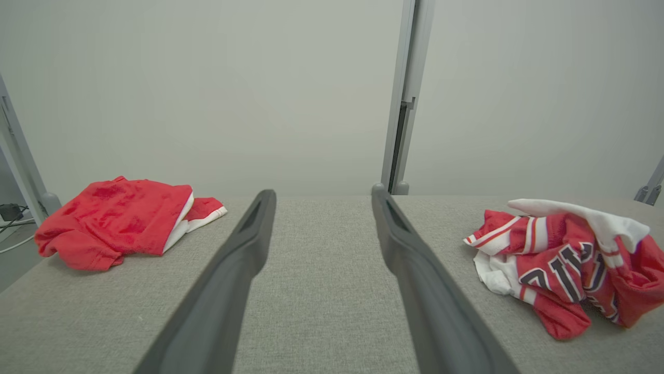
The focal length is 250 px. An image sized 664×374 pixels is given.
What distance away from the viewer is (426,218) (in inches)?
15.37

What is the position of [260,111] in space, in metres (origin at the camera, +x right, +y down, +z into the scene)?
(-0.192, -0.231, 0.663)

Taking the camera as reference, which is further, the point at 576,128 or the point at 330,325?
the point at 576,128

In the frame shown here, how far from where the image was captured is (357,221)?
14.98 inches

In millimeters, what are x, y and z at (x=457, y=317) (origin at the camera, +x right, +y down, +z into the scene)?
(28, 27, 57)

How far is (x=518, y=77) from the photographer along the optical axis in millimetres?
696

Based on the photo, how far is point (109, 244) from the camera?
28.9 cm

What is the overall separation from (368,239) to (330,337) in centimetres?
14.8

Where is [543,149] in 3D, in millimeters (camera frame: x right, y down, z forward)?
(687, -164, 802)

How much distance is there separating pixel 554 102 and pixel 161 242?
1.042 m

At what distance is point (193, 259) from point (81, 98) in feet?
2.109

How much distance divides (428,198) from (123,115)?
766 millimetres

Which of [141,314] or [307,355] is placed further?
[141,314]

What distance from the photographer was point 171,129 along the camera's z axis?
655 mm

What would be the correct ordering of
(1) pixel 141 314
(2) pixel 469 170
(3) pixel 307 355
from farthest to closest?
(2) pixel 469 170 > (1) pixel 141 314 > (3) pixel 307 355

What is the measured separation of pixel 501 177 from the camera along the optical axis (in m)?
0.837

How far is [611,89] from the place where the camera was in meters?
0.730

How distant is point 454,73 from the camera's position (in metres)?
0.680

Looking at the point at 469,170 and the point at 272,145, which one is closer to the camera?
the point at 272,145

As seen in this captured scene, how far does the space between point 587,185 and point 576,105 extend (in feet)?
1.075

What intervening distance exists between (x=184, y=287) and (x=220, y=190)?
53.0 centimetres

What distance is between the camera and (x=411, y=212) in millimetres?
414

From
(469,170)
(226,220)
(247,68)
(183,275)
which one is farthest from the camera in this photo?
(469,170)
